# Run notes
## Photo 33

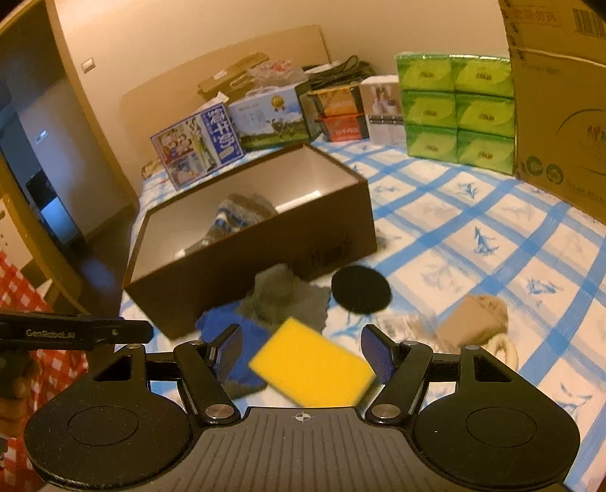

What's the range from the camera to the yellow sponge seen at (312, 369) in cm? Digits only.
25.1
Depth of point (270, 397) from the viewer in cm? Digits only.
27.9
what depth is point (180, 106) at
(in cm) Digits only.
136.1
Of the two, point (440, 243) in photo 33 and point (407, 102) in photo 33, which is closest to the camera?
point (440, 243) in photo 33
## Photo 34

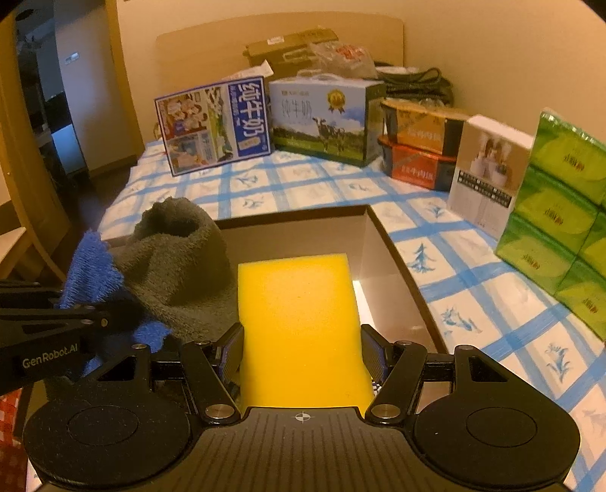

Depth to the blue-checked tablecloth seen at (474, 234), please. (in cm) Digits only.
42.9
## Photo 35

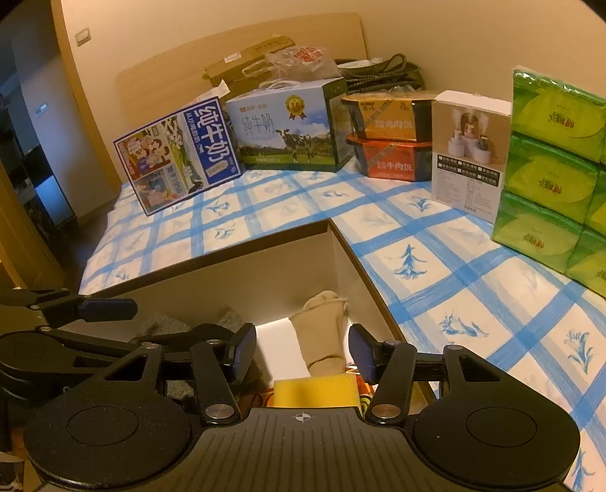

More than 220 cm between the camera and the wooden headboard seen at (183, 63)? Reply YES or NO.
NO
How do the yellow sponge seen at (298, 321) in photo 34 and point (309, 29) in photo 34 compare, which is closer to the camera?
yellow sponge seen at (298, 321) in photo 34
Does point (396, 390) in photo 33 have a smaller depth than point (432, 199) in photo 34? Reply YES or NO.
YES
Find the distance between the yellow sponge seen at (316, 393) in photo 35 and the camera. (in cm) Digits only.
20.9
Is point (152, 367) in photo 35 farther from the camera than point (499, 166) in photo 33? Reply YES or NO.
NO
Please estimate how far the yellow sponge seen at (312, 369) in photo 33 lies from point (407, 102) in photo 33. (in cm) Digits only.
58.0
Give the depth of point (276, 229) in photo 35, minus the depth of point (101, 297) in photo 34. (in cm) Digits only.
32.4
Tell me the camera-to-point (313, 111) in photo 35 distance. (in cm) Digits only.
53.0
